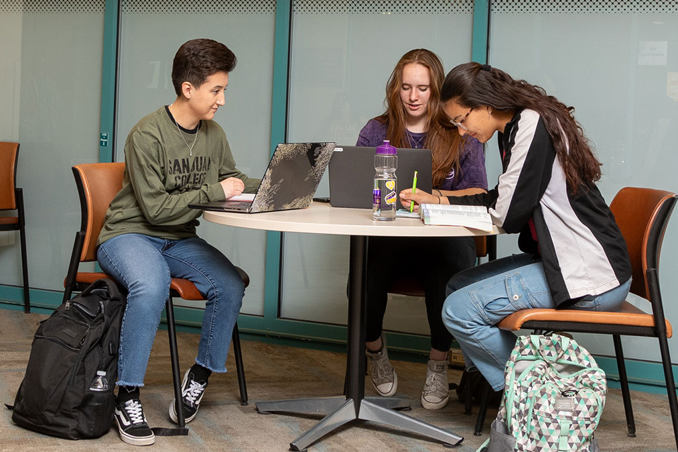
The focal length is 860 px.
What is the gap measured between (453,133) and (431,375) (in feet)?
2.92

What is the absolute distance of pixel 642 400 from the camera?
11.1ft

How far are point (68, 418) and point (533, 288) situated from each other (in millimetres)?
1452

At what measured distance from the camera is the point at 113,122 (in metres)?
4.43

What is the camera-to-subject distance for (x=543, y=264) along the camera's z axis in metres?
2.52

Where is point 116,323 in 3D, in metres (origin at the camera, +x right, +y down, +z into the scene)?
(-0.69, 0.30, 2.67)

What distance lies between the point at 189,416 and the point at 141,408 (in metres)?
0.21

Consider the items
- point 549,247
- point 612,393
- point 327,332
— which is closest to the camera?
point 549,247

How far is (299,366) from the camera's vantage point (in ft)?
12.4

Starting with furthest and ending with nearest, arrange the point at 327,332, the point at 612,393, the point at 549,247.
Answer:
the point at 327,332
the point at 612,393
the point at 549,247

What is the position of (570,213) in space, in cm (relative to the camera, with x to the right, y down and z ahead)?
(67, -4, 248)

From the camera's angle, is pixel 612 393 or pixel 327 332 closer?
pixel 612 393

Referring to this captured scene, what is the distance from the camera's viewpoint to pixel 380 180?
8.34 feet

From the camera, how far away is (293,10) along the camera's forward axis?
4092mm

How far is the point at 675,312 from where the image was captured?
3.53 m

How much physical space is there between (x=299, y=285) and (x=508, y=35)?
151cm

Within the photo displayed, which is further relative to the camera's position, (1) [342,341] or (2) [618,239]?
(1) [342,341]

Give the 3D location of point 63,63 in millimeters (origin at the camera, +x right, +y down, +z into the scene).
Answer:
(-1437, -847, 4537)

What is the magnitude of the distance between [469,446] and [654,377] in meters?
1.19

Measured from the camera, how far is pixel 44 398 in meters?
2.62

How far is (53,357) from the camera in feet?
8.55

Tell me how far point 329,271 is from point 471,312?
1.65 meters

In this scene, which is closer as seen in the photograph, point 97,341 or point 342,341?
point 97,341
